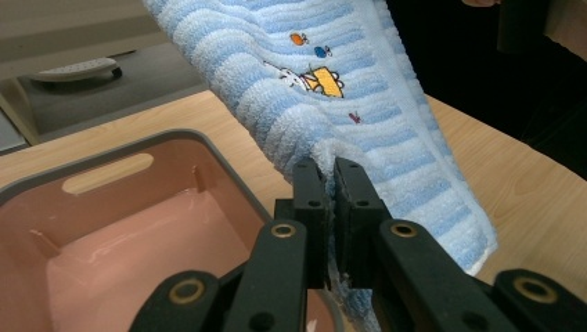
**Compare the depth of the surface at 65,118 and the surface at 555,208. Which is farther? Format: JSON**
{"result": "surface at 65,118"}

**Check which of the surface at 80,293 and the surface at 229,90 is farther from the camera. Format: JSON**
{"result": "surface at 80,293"}

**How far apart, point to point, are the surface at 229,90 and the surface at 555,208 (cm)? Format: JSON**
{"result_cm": 43.4}

